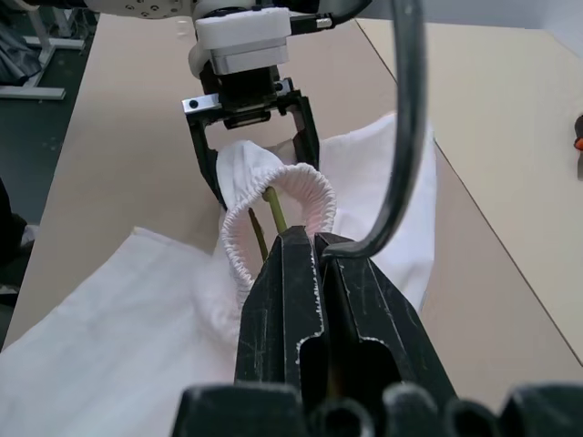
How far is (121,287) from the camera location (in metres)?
0.255

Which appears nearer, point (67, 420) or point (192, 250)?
point (67, 420)

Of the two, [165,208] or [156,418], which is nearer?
[156,418]

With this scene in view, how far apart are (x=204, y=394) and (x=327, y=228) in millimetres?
89

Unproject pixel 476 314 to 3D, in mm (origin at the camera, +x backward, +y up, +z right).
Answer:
(-277, -77, 148)

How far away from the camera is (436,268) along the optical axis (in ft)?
0.968

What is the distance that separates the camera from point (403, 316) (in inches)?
2.46

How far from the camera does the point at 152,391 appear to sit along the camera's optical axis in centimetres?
21.5

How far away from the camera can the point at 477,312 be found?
278 mm

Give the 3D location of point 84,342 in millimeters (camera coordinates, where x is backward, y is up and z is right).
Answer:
(-228, -82, -132)

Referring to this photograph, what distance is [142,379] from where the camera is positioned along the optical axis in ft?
0.717

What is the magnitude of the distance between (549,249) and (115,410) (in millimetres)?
380

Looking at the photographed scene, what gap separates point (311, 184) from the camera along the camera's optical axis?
0.450 ft

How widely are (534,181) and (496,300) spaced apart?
180 millimetres

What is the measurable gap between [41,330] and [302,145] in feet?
0.719

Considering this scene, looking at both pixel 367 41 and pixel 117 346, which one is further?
pixel 367 41

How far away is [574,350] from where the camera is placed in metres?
0.269

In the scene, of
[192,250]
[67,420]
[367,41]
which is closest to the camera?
[67,420]

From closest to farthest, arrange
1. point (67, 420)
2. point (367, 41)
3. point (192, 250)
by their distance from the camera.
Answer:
point (67, 420) < point (192, 250) < point (367, 41)

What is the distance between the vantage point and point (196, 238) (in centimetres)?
28.6

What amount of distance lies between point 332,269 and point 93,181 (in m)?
0.306

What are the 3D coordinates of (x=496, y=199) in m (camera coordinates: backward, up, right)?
(-0.364, 0.017, 0.214)

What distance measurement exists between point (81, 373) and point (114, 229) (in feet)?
0.361
